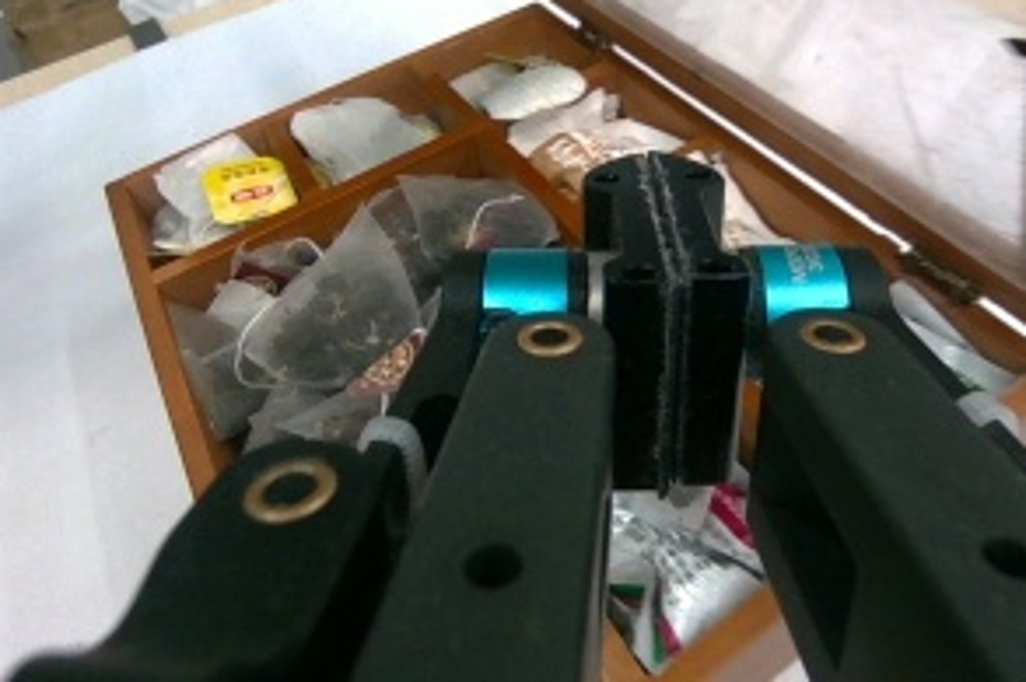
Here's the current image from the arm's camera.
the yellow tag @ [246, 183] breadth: 2.7 cm
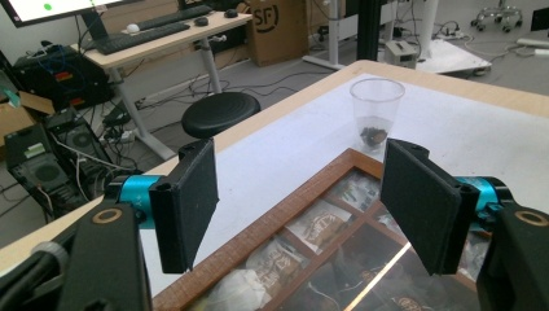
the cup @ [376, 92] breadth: 5.6 cm
